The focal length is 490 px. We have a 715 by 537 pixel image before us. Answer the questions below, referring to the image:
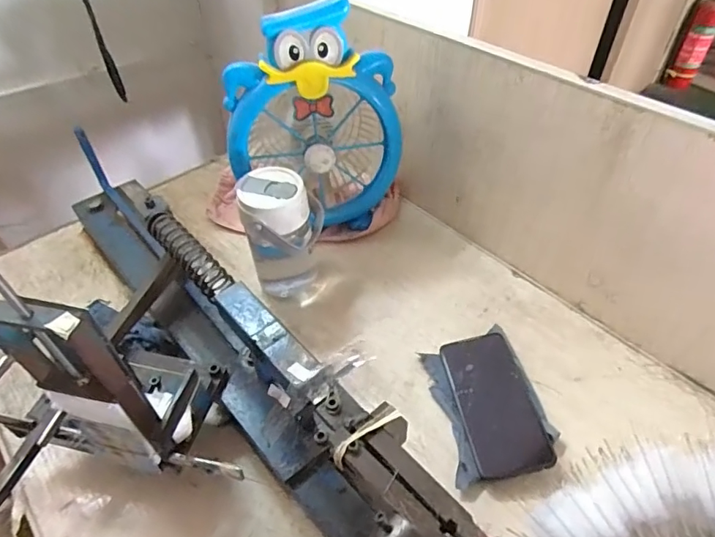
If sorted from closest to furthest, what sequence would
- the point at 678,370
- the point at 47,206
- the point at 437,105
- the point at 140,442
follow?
the point at 140,442 < the point at 678,370 < the point at 437,105 < the point at 47,206

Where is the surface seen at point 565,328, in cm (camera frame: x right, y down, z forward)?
(26.2, 7.6, 60.9)

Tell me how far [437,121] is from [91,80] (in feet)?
2.407

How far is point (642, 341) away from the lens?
1.918ft

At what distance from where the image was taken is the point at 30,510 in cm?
48.3

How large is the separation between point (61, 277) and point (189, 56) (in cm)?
62.9

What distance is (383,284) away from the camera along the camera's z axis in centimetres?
67.9

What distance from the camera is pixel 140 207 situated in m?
0.527

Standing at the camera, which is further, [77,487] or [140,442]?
[77,487]

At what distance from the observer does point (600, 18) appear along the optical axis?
6.396ft

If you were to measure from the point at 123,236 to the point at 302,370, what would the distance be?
1.482 feet

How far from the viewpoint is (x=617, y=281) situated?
570 millimetres

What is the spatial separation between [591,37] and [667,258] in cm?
185.5

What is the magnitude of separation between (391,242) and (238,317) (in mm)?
355

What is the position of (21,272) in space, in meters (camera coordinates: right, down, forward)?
(-0.485, 0.006, 0.721)

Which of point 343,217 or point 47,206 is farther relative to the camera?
point 47,206

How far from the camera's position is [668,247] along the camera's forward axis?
50.9 cm

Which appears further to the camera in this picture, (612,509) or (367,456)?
(612,509)

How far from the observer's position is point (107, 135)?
108.2cm

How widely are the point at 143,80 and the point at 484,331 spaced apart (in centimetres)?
90.2

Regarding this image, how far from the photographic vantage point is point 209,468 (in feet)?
1.415

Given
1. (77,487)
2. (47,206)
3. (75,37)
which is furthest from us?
(47,206)

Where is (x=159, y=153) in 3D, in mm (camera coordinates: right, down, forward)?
(-468, -272, 1178)
